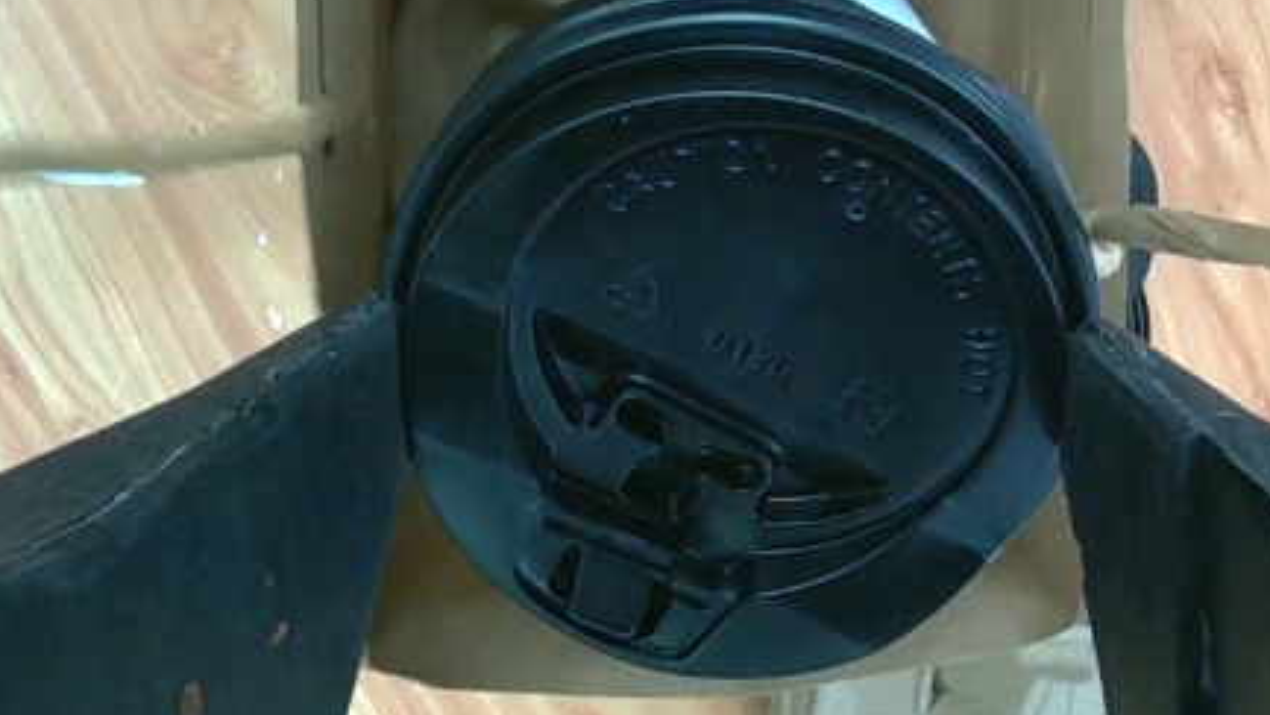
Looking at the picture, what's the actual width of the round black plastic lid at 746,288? Roughly 8.0 centimetres
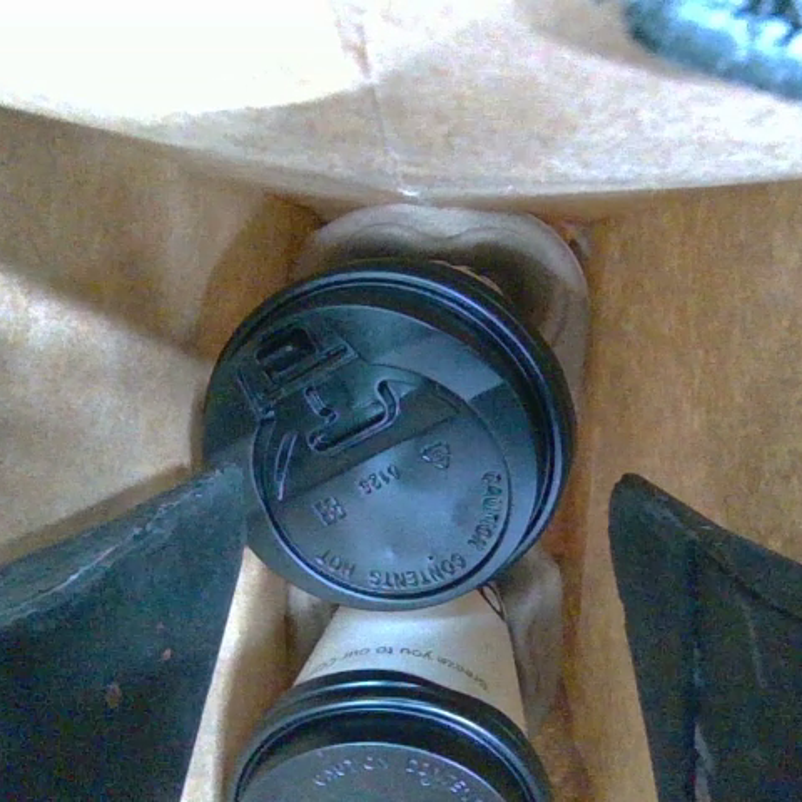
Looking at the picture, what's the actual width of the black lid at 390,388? Roughly 7.3 centimetres
